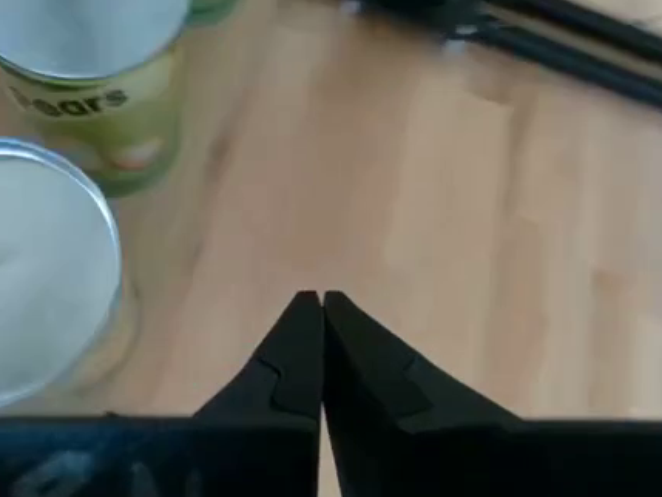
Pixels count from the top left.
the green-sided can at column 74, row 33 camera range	13.6cm.
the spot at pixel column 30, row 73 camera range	12.9cm.
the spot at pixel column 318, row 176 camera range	41.7cm.
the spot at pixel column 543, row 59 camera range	51.3cm.
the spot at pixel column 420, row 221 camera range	43.5cm.
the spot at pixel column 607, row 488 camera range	3.8cm.
